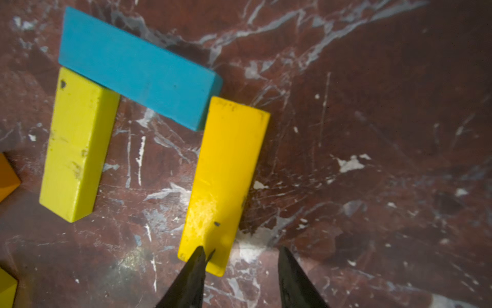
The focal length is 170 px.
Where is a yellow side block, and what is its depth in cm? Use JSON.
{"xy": [226, 181], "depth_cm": 9.1}
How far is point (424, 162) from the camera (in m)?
0.09
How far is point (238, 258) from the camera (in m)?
0.11
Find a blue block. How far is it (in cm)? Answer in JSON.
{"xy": [138, 69], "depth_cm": 9.0}
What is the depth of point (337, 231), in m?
0.10
